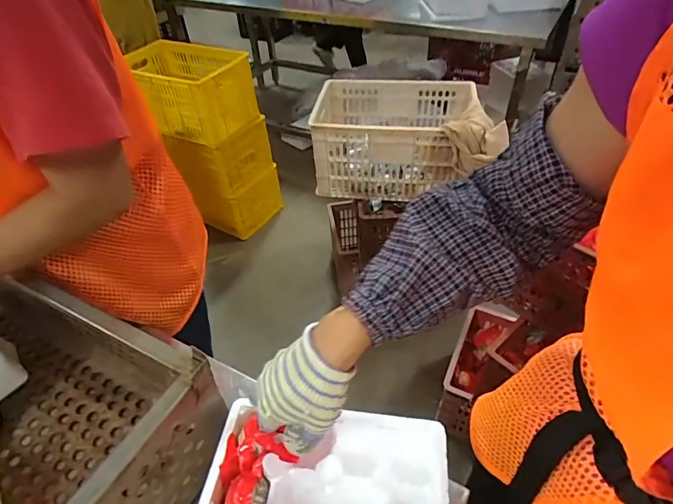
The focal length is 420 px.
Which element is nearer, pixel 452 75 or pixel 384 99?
pixel 384 99

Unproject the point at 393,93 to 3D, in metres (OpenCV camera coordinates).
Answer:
(0.182, -0.507, 1.330)

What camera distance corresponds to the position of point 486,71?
2451 millimetres

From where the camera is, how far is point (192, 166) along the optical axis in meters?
1.657

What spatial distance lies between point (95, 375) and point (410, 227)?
0.508m

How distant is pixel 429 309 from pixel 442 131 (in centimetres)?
87.1

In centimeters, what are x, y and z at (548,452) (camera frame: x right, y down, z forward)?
(18.5, 17.5, 36.3)

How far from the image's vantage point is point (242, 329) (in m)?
1.684

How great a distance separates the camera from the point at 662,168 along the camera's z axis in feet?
0.674

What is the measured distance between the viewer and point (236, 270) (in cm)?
183.0

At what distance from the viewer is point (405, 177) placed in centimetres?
126.8

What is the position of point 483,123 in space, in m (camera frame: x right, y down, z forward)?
(0.378, -0.330, 1.075)

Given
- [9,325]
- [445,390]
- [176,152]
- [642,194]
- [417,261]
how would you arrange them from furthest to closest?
[176,152] > [445,390] > [9,325] > [417,261] > [642,194]

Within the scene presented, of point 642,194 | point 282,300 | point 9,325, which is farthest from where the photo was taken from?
point 282,300

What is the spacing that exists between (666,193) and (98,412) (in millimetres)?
646

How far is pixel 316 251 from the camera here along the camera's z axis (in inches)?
74.59

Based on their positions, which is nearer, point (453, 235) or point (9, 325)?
point (453, 235)

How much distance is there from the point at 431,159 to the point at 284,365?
95.9 cm

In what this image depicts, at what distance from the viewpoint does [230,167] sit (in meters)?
1.759

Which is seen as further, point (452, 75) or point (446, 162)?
point (452, 75)

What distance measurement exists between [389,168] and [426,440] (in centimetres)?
92.8

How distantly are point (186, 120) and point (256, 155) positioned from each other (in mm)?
376

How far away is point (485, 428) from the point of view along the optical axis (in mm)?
483
